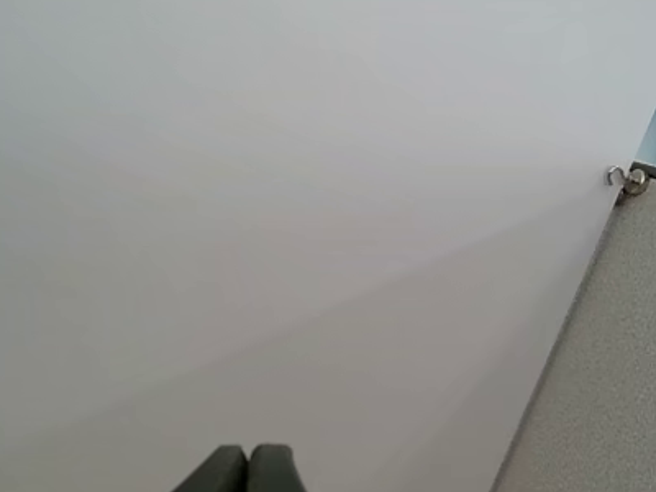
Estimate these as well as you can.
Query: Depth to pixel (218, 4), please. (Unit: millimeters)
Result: 404 millimeters
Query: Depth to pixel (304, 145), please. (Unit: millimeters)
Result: 449 millimeters
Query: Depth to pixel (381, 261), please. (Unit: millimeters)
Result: 495 millimeters
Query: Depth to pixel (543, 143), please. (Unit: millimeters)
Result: 496 millimeters
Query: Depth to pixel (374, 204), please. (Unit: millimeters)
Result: 477 millimeters
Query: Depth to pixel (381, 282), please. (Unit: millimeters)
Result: 501 millimeters
